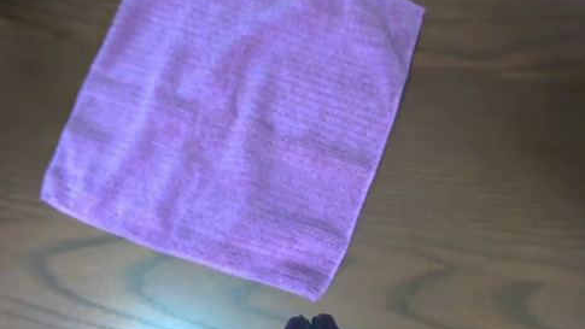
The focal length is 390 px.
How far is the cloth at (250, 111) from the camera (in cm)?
37.4
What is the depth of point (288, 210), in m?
0.347
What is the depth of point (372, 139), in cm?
35.1
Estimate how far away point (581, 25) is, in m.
0.353
